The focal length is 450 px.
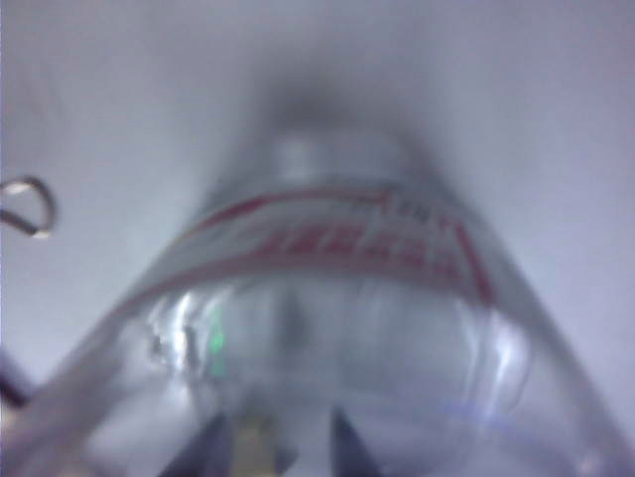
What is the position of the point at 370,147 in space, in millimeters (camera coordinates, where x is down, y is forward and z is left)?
(-19, 94, -9)

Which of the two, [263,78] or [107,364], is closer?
[263,78]

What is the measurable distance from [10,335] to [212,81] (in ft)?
0.29

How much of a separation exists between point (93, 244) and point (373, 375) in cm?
7.5

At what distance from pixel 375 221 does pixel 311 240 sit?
15mm

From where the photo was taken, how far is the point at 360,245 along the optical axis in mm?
101

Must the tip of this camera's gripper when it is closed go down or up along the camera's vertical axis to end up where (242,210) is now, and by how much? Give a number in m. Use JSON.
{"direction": "up", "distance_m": 0.045}

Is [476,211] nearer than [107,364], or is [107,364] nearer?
[476,211]

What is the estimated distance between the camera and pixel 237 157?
3.81 inches

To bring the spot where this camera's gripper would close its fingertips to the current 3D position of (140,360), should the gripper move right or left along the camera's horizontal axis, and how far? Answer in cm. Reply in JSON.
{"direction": "left", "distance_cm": 3.9}

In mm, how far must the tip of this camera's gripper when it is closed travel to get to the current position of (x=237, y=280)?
33

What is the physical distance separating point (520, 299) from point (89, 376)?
112mm

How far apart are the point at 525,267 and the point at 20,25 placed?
0.12m

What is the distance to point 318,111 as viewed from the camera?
92 mm

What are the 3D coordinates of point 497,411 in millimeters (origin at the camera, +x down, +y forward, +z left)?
(45, 118, -45)

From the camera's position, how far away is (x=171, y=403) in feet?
0.41

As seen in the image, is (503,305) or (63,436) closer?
(503,305)

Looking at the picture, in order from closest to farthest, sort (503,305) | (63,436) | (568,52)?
1. (568,52)
2. (503,305)
3. (63,436)

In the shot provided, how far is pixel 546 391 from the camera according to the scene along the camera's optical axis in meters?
0.11

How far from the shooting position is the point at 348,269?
104 millimetres

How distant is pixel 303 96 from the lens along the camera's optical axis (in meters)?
0.09

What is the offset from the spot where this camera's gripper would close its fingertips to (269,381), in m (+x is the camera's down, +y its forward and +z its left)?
(-0.001, 0.023, 0.006)

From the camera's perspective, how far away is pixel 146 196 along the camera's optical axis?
10.2 cm

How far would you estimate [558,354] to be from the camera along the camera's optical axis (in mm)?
110

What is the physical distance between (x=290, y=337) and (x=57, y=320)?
0.199 ft

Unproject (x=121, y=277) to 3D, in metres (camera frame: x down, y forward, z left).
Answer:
(0.009, 0.110, 0.050)

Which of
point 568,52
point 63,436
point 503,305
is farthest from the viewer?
point 63,436
